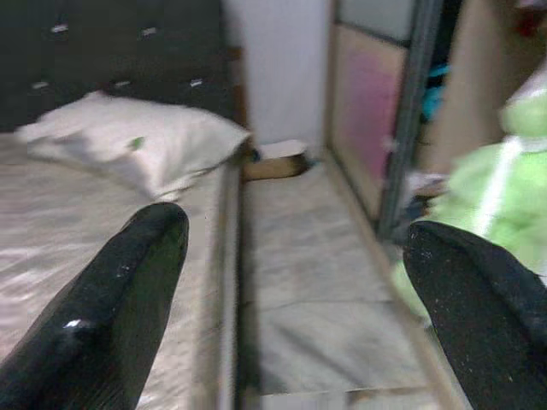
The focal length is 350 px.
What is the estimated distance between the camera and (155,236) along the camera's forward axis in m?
0.078

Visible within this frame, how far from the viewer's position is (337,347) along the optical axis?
3.080 feet

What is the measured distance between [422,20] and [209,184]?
67.1 centimetres

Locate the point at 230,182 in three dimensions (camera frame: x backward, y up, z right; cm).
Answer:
(-102.0, 6.6, -13.5)

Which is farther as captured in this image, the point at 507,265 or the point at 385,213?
the point at 385,213

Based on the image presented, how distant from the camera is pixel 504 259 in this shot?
0.073 meters

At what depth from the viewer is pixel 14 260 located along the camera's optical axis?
69.8cm

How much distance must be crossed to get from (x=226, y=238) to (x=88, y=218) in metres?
0.329

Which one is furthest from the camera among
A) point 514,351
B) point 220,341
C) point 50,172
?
point 50,172

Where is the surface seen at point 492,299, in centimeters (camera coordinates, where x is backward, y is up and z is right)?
(-6.6, -1.8, 4.1)

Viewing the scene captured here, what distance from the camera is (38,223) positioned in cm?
80.8

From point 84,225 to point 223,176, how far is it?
1.206 ft

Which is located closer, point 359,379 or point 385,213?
point 359,379

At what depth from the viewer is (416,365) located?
0.897 metres

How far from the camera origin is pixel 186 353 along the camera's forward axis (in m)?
0.514

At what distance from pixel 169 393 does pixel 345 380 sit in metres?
0.548

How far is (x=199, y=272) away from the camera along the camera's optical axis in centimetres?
66.3

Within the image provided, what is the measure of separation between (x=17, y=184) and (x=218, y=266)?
2.210 ft

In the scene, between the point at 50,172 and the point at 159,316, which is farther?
the point at 50,172

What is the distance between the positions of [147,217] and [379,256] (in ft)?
3.878

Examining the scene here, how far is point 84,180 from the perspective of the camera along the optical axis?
0.967 metres

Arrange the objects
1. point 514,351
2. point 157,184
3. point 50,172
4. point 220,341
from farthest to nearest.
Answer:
point 50,172 > point 157,184 > point 220,341 > point 514,351

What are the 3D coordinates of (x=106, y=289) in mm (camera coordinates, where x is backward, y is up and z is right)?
(-61, -15, -30)
